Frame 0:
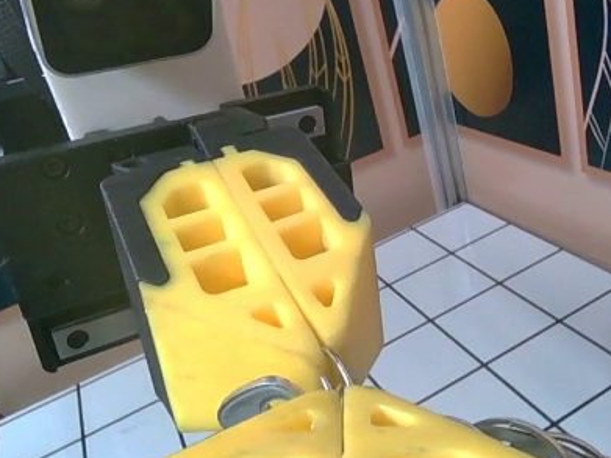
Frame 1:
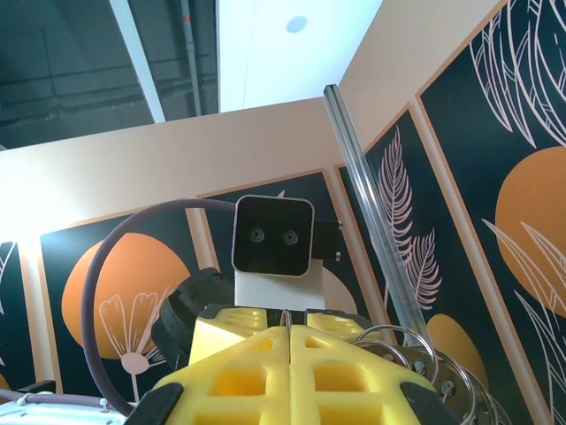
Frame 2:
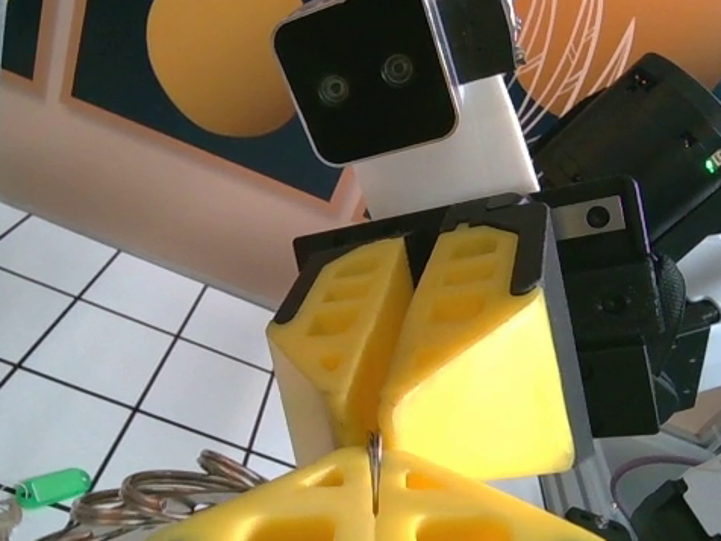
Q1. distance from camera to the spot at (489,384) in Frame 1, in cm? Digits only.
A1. 63.9

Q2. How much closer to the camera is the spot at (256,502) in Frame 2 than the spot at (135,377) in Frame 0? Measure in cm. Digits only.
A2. 70.5

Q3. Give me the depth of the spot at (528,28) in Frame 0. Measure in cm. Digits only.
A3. 68.8

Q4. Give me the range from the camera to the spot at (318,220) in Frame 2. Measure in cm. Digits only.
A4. 70.9

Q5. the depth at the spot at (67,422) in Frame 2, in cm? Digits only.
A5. 46.4

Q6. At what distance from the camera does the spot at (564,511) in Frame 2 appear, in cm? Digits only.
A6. 61.0

